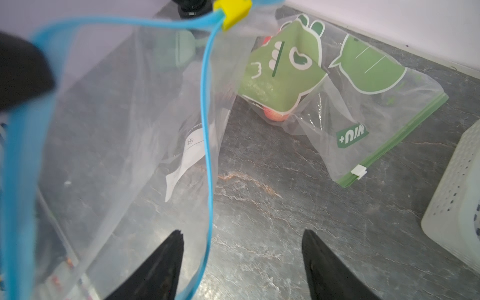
Check the distance from my fingertips to the printed bag at (x=363, y=77). -> 28.9 cm
